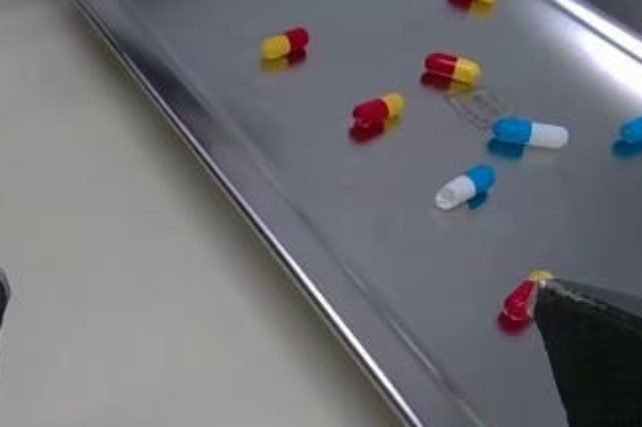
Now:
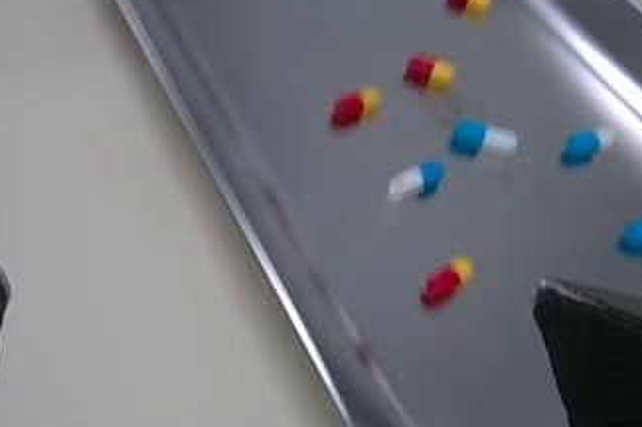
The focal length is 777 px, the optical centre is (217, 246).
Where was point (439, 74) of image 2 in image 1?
[462, 73]
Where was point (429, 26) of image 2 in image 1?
[436, 26]
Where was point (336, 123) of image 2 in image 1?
[359, 134]
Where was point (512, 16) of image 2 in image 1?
[526, 7]
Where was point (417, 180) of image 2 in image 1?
[469, 189]
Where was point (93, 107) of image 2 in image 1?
[78, 144]
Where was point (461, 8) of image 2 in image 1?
[466, 5]
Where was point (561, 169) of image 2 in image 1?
[619, 158]
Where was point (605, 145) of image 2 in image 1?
out of view
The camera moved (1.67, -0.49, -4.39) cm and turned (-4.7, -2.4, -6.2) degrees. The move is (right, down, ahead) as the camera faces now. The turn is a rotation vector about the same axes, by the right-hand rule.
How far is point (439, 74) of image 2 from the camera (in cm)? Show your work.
Same point in image 1: (462, 73)
Lens distortion: small
With the camera's turn undone = (462, 73) rotated by (4.7, 2.4, 6.2) degrees = (525, 32)
Shift in x = 525 − 439 = 86 px
Pixels from centre = 525 − 217 = 308 px
Depth = (focal length × move right − pixels from centre × move ahead) / shift = (777 × 1.67 − 308 × (-4.39)) / 86 = (1297.59 − (-1352.12)) / 86 = 2649.71 / 86 = 30.8 cm
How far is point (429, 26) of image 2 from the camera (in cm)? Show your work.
Same point in image 1: (436, 26)
Lens distortion: small
With the camera's turn undone = (436, 26) rotated by (4.7, 2.4, 6.2) degrees = (505, -20)
Shift in x = 505 − 429 = 76 px
Pixels from centre = 505 − 217 = 288 px
Depth = (focal length × move right − pixels from centre × move ahead) / shift = (777 × 1.67 − 288 × (-4.39)) / 76 = (1297.59 − (-1264.32)) / 76 = 2561.91 / 76 = 33.7 cm
